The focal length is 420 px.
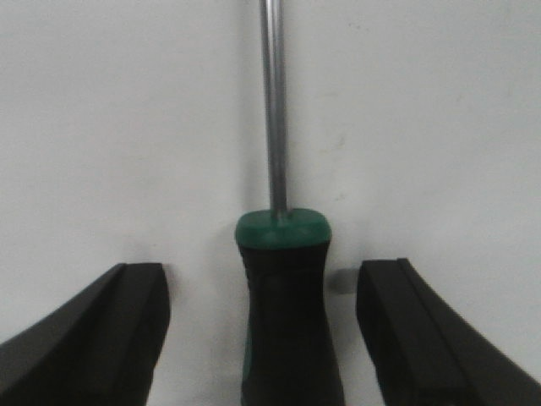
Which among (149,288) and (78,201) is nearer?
(149,288)

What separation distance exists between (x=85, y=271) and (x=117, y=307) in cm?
4.0

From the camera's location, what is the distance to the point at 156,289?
106 mm

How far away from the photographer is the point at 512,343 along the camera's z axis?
5.70 inches

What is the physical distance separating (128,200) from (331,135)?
6.4cm

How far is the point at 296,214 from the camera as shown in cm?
11.8

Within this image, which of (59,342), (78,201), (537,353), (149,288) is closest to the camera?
(59,342)

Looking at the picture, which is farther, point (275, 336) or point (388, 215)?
point (388, 215)

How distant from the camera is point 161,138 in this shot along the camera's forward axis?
122mm

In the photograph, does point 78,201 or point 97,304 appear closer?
point 97,304

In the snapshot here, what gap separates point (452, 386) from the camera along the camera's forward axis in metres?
0.068

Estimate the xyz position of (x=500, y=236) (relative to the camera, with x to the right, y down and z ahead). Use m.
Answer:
(0.077, 0.016, 0.136)

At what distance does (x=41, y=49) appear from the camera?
11.5 centimetres

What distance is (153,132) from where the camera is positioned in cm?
12.2

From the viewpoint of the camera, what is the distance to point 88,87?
0.118m

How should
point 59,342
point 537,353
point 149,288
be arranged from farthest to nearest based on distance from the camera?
point 537,353 > point 149,288 > point 59,342

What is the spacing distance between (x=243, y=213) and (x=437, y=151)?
0.063 metres

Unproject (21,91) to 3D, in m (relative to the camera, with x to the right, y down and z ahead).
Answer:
(-0.067, -0.026, 0.117)

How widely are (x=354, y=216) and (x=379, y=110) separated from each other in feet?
0.110

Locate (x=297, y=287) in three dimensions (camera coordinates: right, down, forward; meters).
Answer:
(0.009, 0.026, 0.105)

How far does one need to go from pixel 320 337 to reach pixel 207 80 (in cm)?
7.6

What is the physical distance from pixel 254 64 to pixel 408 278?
0.070 metres

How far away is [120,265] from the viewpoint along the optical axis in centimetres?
11.0
